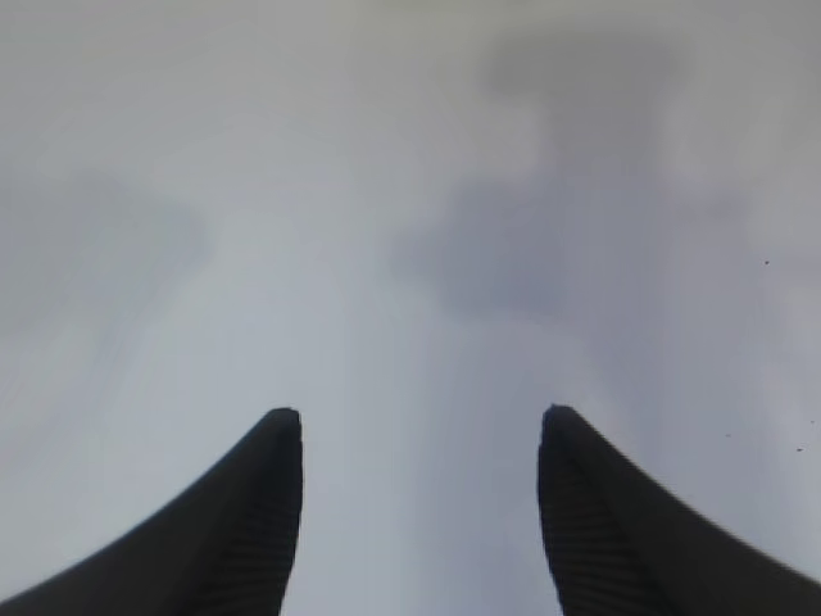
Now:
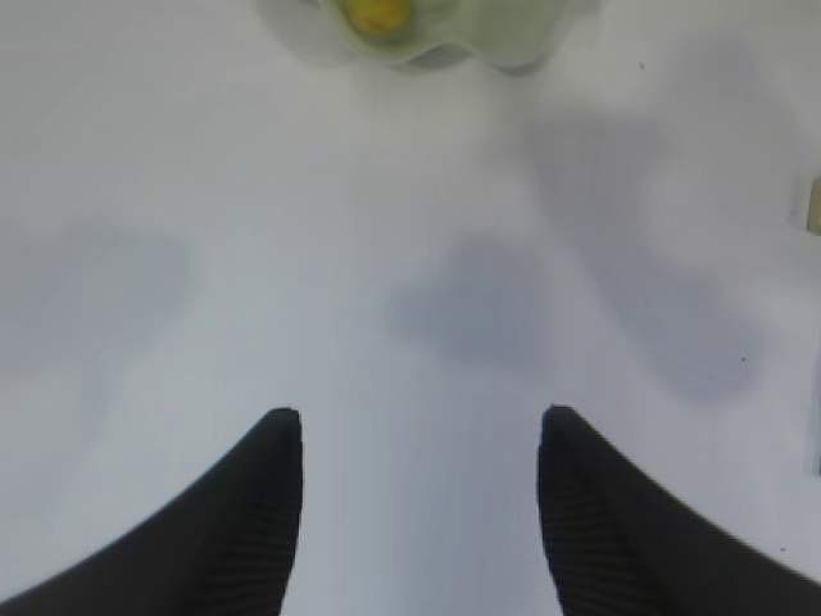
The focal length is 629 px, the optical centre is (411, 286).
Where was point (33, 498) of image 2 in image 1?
[43, 411]
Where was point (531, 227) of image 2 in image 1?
[548, 130]
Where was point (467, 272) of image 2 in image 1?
[479, 179]
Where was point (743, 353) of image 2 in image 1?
[767, 260]
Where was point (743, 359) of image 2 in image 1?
[767, 267]
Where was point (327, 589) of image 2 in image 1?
[341, 496]
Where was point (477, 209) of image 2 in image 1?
[490, 111]
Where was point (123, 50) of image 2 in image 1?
out of view
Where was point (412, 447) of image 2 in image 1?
[424, 358]
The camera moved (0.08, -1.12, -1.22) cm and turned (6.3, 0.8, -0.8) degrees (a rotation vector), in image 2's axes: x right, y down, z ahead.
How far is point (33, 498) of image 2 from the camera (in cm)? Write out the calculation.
In image 1: (43, 411)
Lens distortion: small
Corrected for the turn = (43, 411) rotated by (-6.3, -0.8, 0.8) degrees = (18, 481)
Parallax in y = 481 − 498 = -17 px
Pixels from centre = 481 − 286 = 195 px
Depth = (focal length × move down − pixels from centre × move ahead) / parallax = (629 × (-1.12) − 195 × (-1.22)) / (-17) = (-704.48 − (-237.9)) / (-17) = -466.58 / (-17) = 27.4 cm
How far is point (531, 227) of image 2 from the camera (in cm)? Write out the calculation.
In image 1: (548, 130)
Lens distortion: small
Corrected for the turn = (548, 130) rotated by (-6.3, -0.8, 0.8) degrees = (538, 204)
Parallax in y = 204 − 227 = -23 px
Pixels from centre = 204 − 286 = -82 px
Depth = (focal length × move down − pixels from centre × move ahead) / parallax = (629 × (-1.12) − (-82) × (-1.22)) / (-23) = (-704.48 − 100.04) / (-23) = -804.52 / (-23) = 35.0 cm
